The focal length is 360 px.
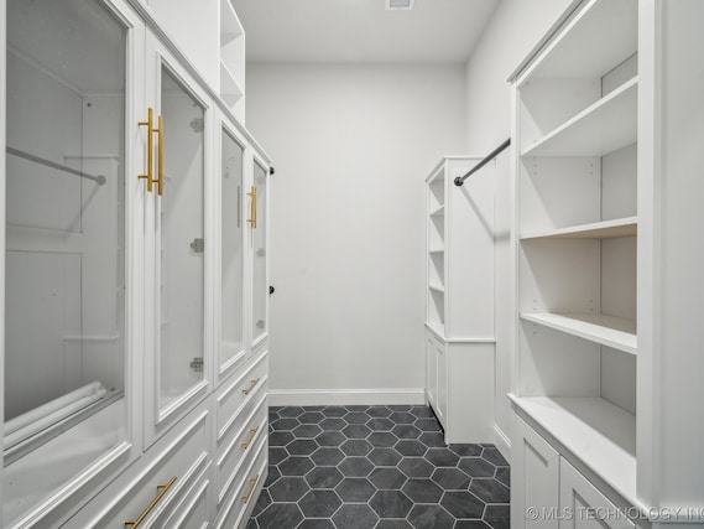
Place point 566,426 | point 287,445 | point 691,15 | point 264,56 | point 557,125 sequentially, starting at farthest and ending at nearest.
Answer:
point 264,56 > point 287,445 > point 557,125 > point 566,426 > point 691,15

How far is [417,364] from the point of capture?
313 cm

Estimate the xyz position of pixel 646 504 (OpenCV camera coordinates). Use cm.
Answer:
(65, 53, 78)

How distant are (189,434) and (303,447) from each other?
4.73ft

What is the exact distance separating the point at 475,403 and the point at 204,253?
2.03 metres

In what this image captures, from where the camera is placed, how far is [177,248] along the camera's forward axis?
114 cm

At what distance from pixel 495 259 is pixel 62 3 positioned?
7.73 ft

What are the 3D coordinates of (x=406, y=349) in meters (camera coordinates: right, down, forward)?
(0.48, 0.74, 3.13)

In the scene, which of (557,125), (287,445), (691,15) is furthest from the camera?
(287,445)

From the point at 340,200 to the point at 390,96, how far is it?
100cm

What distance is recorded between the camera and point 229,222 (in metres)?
1.52

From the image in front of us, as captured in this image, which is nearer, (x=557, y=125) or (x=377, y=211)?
(x=557, y=125)

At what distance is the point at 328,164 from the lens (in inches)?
123

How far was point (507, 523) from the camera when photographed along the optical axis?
1675mm

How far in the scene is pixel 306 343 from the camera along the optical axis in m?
3.14

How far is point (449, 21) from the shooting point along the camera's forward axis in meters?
2.58

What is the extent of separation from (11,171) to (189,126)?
0.56m

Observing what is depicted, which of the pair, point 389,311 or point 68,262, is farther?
point 389,311

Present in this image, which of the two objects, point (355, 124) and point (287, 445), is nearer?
point (287, 445)

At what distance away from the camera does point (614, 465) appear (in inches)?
37.0

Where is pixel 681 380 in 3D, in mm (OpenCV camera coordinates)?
(708, 250, 766)

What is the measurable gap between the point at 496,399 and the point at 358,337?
121 centimetres

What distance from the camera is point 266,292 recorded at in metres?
2.08
